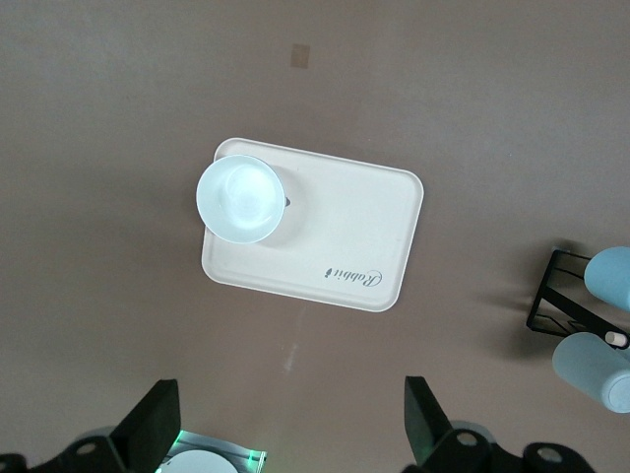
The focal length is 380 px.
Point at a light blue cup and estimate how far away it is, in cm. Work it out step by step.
Pixel: (606, 275)
Edges: (607, 249), (607, 302)
Apparent span = 302 - 249 = 53 px
True span ≈ 6.5 cm
Depth = focal length × true span / apparent span = 380 × 6.5 / 53 = 46.6 cm
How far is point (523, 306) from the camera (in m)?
0.594
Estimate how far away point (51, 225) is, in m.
0.584
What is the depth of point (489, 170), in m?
0.549
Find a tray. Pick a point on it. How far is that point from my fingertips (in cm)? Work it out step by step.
Where the fingertips would meet: at (294, 385), depth ≈ 16.4 cm
Tray: at (338, 248), depth ≈ 57.9 cm
Forward = object depth - fingertip depth = 57.9 - 16.4 = 41.5 cm
Right of the fingertips ≈ 4.1 cm
Down from the fingertips ≈ -5.0 cm
Distance = √(forward² + right² + down²) = √(41.5² + 4.1² + (-5.0)²) = 42.0 cm
